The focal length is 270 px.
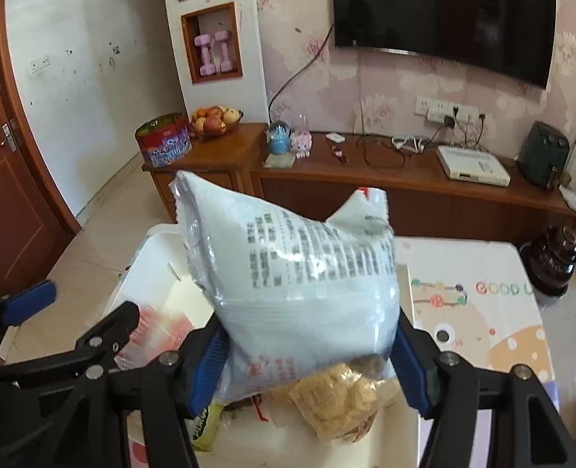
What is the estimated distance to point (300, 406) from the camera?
7.91 inches

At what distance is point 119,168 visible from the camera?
1.916 meters

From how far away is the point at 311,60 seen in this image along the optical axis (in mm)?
1051

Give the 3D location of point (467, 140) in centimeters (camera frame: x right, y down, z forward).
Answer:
(90.0, -47.9, 109.5)

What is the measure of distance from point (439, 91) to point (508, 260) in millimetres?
1029

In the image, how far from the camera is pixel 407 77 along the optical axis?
99.2 cm

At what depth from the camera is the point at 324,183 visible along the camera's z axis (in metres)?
1.079

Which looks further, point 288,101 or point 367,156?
point 288,101

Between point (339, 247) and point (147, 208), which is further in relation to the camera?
point (147, 208)

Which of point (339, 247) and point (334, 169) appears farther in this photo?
point (334, 169)

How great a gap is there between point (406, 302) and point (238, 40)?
121.2 cm

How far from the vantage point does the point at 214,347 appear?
8.6cm

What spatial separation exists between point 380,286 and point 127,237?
66.43 inches

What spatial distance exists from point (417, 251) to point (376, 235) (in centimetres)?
30.7

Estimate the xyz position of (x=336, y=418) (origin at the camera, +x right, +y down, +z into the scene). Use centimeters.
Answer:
(3.7, 15.2, 18.3)

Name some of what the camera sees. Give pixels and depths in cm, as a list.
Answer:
- white snack bag (298, 283): 8.4 cm

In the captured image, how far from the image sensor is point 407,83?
3.312ft

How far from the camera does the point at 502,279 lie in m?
0.301
